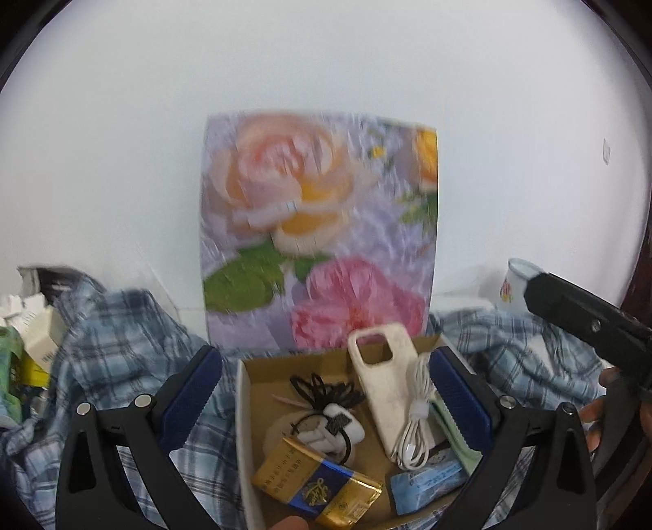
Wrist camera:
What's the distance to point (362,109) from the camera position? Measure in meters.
0.290 m.
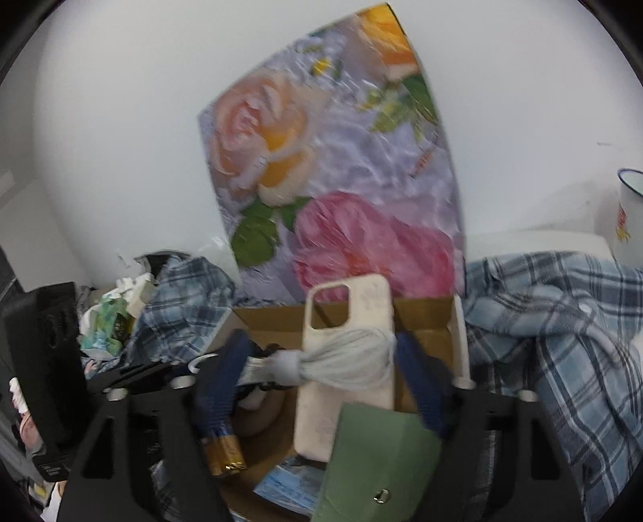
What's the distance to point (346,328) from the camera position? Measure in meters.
0.179 m.
